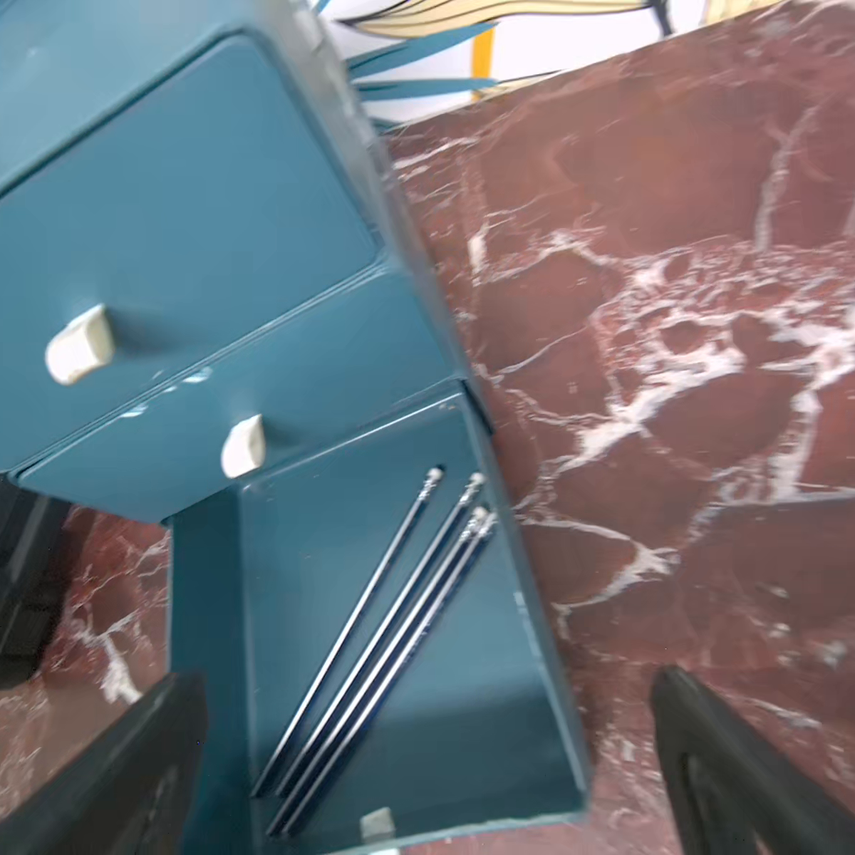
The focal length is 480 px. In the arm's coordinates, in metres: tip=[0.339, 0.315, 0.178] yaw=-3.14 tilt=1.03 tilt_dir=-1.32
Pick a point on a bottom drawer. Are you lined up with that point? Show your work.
Bottom drawer: pixel (471, 758)
Where the gripper would land if it went straight down: (555, 706)
Gap right in the picture ≈ -0.042 m
Gap up in the picture ≈ -0.021 m
Picture right, in the arm's axes = (cos(yaw), sin(yaw)) = (cos(-3.14), sin(-3.14)) = (-1.000, -0.002)
Picture up, in the arm's axes = (-sin(yaw), cos(yaw)) = (0.002, -1.000)
Move = gap right × picture right + gap up × picture up = -0.042 × (-1.000, -0.002) + (-0.021) × (0.002, -1.000) = (0.042, 0.021) m
Target = tip + move = (0.339, 0.315) + (0.042, 0.021) = (0.381, 0.336) m
Distance to move = √(0.042² + 0.021²) = 0.047 m
Lined up (within 0.02 m)? 0.047 ≥ 0.02, so no
